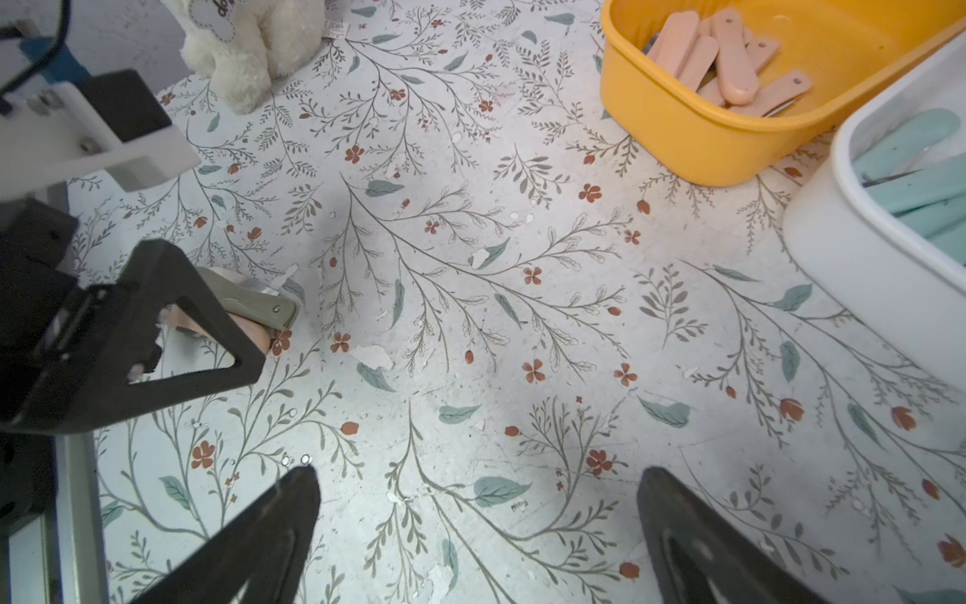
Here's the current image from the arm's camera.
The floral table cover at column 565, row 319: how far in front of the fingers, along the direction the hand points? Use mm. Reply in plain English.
The along-axis distance from the fingertips to the floral table cover at column 565, row 319 works out to 134 millimetres.
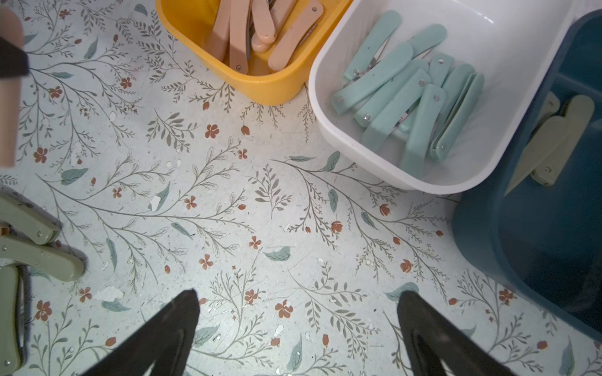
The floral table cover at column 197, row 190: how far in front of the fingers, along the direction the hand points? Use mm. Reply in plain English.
The along-axis distance from the fingertips to the floral table cover at column 197, row 190 works out to 149 millimetres.
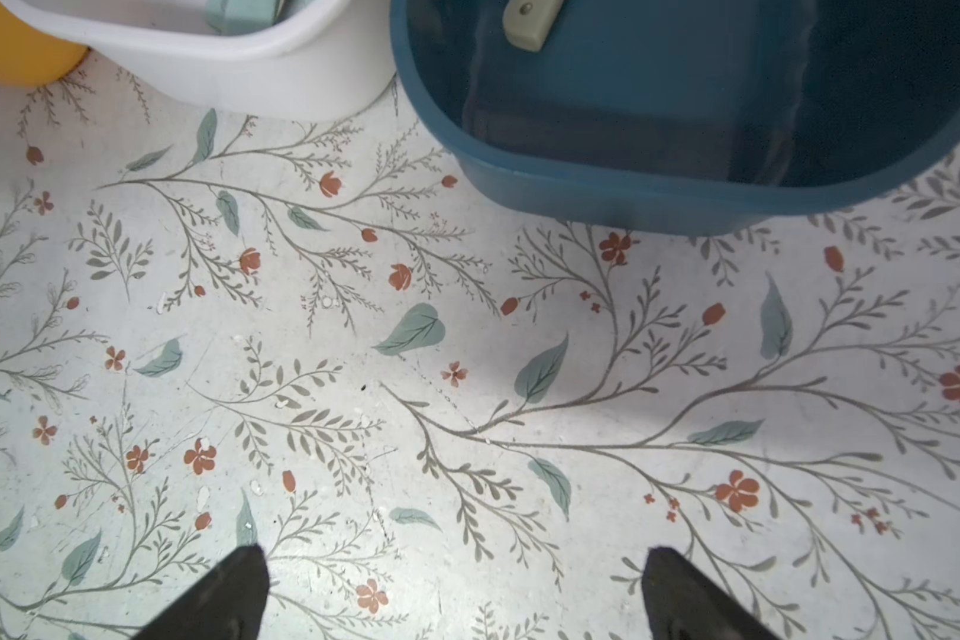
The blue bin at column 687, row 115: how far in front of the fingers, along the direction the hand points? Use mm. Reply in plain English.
The along-axis distance from the fingertips to the blue bin at column 687, row 115 works out to 131 millimetres.
